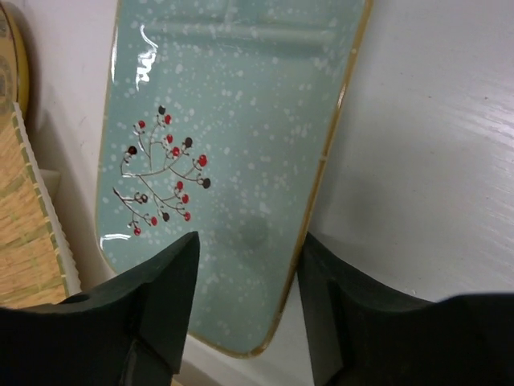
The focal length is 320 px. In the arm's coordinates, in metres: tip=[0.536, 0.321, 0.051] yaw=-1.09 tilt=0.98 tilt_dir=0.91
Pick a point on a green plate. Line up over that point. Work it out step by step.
Green plate: at (233, 121)
Where the gripper would land: (256, 234)
Gap right in the picture: about -0.012 m
Gap up in the picture: about 0.056 m
Picture right, in the arm's axes = (cos(yaw), sin(yaw)) = (cos(-1.09), sin(-1.09)) = (0.462, -0.887)
Picture up, in the arm's axes = (-sin(yaw), cos(yaw)) = (0.887, 0.462)
Move = gap right * picture right + gap up * picture up = -0.012 * (0.462, -0.887) + 0.056 * (0.887, 0.462) = (0.044, 0.037) m
New position = tip + move = (0.536, 0.321) + (0.044, 0.037) = (0.580, 0.358) m
Distance to move = sqrt(0.044^2 + 0.037^2) = 0.057 m
Lined up before moving (within 0.02 m)? 0.057 >= 0.02, so no
